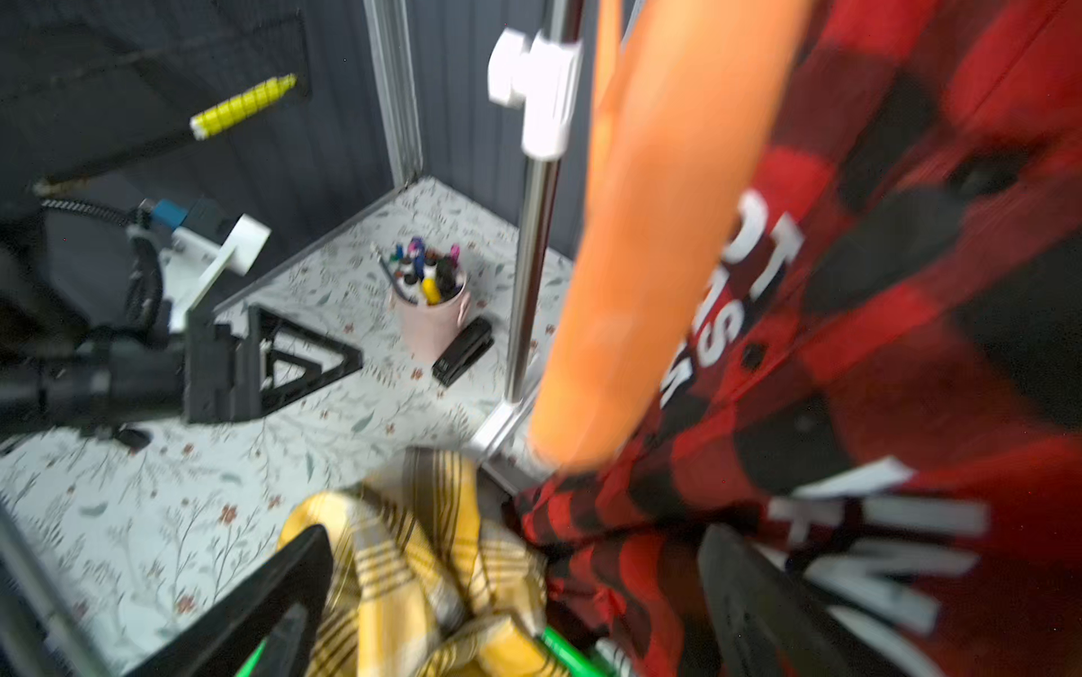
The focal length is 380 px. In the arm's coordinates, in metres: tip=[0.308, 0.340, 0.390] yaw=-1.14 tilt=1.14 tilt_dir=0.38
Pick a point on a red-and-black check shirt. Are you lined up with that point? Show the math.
Red-and-black check shirt: pixel (877, 370)
Going straight down, the gripper lands at: (491, 622)
Error right in the picture ≈ 0.108 m
Error up in the picture ≈ 0.046 m
Picture right, in the arm's axes = (cos(yaw), sin(yaw)) = (cos(-1.14), sin(-1.14)) = (0.418, -0.909)
Picture up, in the arm's axes = (-sin(yaw), cos(yaw)) = (0.909, 0.418)
Move = error right × picture right + error up × picture up = 0.108 × (0.418, -0.909) + 0.046 × (0.909, 0.418) = (0.087, -0.079) m
Goal = tip + move = (0.308, 0.340) + (0.087, -0.079) = (0.395, 0.261) m
Distance to move = √(0.087² + (-0.079)²) = 0.118 m
Lined up (within 0.02 m)? 0.118 ≥ 0.02, so no
